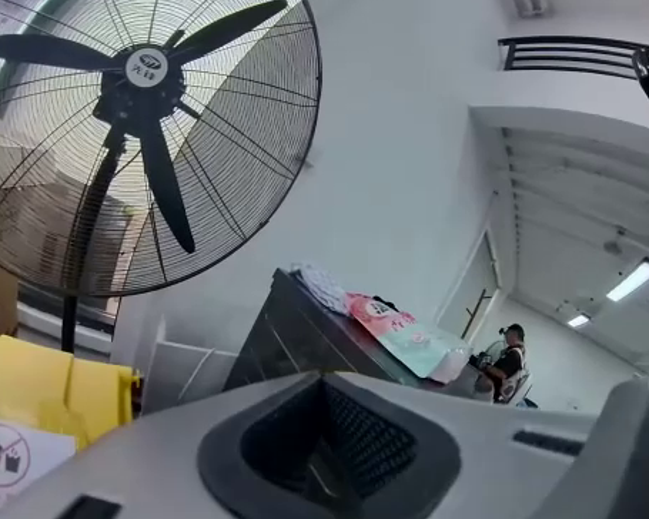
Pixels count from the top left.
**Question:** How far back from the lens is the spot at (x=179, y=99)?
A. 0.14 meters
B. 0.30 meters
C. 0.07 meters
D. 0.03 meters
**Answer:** B

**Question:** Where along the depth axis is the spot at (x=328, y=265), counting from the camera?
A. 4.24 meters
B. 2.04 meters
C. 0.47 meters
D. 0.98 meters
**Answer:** D

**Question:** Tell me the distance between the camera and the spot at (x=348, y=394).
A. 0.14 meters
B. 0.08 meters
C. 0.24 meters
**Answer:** B

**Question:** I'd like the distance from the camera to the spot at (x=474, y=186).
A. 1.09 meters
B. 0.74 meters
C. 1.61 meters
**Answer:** C

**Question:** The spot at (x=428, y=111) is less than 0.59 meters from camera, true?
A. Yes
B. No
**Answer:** B

